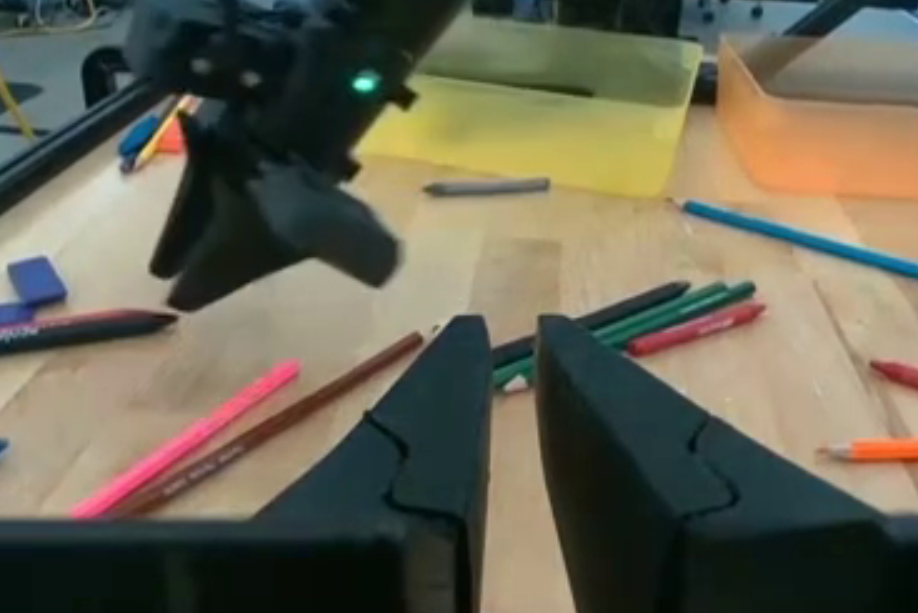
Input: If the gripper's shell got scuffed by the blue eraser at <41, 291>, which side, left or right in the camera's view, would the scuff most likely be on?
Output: Left
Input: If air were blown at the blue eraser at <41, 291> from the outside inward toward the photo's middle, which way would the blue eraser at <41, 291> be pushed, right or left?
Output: Right
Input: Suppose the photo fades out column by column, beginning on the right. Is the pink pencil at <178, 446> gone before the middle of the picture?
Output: No
